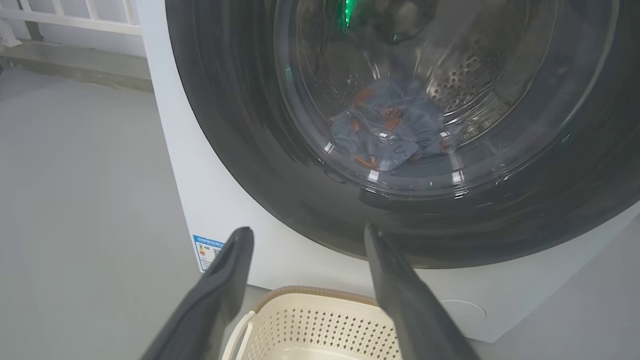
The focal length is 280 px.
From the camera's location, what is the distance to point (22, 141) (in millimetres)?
728

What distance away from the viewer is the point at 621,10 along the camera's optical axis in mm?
211

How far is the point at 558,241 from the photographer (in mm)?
281

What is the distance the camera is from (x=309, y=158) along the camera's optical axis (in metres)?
0.326

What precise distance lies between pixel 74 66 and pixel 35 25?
1.056 ft

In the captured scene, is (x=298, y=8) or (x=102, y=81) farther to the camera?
(x=102, y=81)

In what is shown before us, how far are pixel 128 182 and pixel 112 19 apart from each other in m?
0.708

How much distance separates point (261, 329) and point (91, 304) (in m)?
0.297

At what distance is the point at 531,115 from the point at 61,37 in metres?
1.564

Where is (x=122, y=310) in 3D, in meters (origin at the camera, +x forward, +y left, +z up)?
(0.440, 0.318, -0.211)

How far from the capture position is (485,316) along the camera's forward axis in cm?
43.2

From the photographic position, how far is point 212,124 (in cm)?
28.6

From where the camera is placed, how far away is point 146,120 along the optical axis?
0.904 m

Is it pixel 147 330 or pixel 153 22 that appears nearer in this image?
pixel 153 22

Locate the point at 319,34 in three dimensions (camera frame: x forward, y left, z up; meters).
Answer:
(0.320, 0.001, 0.165)

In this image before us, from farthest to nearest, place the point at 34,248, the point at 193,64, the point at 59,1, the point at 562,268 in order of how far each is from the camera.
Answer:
1. the point at 59,1
2. the point at 34,248
3. the point at 562,268
4. the point at 193,64

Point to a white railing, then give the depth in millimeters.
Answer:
(53, 15), 970 millimeters

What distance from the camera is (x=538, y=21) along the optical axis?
0.264m
